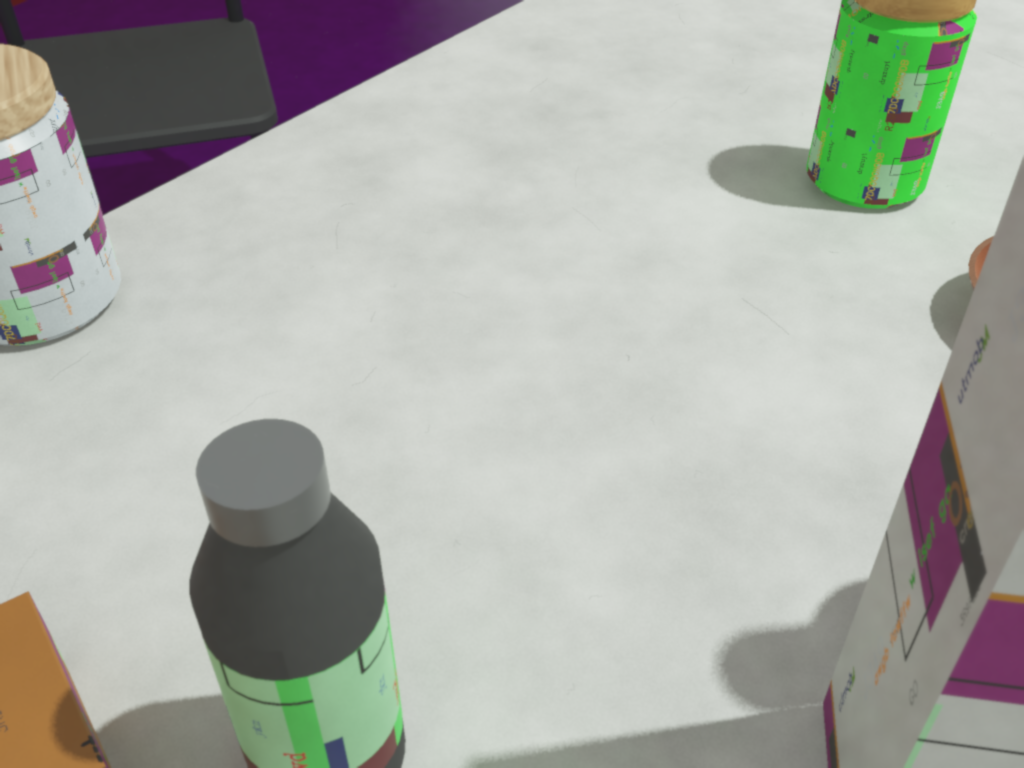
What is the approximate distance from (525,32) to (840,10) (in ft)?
0.92

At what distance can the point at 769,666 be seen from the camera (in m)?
0.35

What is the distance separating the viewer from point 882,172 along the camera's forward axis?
0.55 metres

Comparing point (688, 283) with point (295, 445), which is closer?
point (295, 445)

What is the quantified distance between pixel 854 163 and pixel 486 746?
0.38 metres

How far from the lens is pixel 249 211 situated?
57.3 cm

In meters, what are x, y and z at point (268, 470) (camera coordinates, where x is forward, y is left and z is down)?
(0.242, 0.057, 0.020)

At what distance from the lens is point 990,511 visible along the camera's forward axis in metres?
0.21

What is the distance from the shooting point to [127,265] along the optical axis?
534mm

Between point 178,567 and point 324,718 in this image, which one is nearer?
point 324,718

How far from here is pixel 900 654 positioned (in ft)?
0.85

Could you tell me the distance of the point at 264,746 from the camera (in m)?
0.29

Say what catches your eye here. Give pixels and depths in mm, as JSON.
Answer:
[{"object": "bottle", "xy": [293, 606], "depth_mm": 250}]

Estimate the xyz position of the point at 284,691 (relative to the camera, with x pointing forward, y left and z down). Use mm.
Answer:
(264, 58, 79)

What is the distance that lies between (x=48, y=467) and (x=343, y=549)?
8.91 inches

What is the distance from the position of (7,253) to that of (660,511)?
301 mm

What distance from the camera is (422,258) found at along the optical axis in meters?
0.54

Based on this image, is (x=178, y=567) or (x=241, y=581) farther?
(x=178, y=567)
